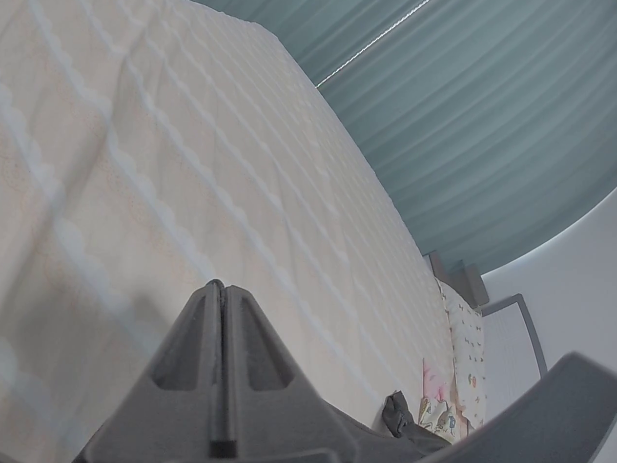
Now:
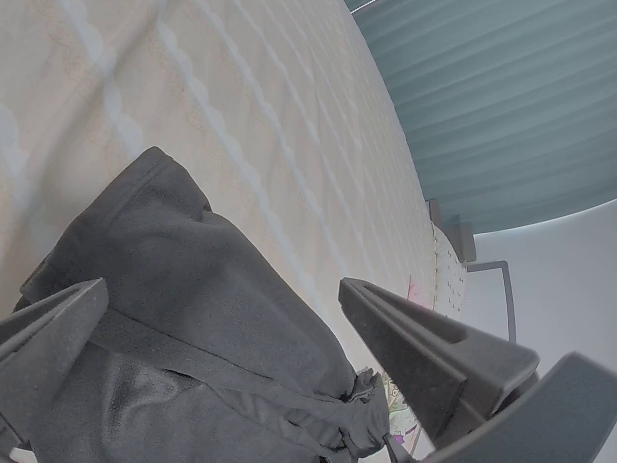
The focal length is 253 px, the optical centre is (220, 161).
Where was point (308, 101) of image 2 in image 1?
[277, 238]
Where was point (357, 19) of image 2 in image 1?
[324, 91]
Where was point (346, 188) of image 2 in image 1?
[335, 321]
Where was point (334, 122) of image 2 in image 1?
[313, 246]
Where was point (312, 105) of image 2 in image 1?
[283, 241]
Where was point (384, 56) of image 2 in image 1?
[360, 121]
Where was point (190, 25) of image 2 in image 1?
[104, 205]
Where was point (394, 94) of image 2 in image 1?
[375, 156]
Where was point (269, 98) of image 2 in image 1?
[222, 265]
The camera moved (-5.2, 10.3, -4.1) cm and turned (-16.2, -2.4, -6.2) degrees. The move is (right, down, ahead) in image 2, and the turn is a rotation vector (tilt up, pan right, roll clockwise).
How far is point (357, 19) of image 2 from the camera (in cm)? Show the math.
Match in image 1: (324, 91)
Lens distortion: too large to triangulate
Depth ≈ 119.9 cm
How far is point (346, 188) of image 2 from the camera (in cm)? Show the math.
Match in image 1: (335, 321)
Lens distortion: too large to triangulate
Depth ≈ 37.9 cm
